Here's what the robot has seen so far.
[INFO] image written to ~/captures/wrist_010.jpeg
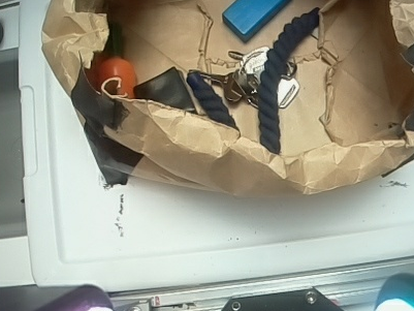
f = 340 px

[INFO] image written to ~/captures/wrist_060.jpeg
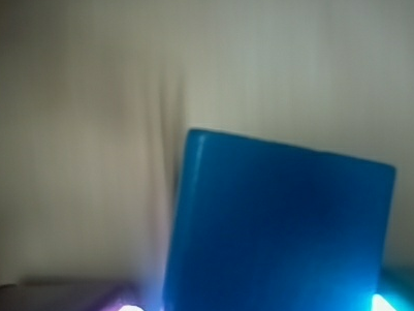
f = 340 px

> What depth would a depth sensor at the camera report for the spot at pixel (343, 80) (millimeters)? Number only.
66
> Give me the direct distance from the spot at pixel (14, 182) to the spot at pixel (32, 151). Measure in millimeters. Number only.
8
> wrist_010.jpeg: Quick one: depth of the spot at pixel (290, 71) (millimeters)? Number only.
301
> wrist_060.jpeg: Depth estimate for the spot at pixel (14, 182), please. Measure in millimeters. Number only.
77
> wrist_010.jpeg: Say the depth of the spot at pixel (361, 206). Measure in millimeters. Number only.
277
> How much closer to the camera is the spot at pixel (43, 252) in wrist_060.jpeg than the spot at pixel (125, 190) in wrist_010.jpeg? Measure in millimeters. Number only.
225
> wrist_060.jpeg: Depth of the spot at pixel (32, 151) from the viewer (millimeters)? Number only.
76
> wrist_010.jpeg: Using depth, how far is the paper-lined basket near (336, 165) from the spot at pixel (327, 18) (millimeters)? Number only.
174
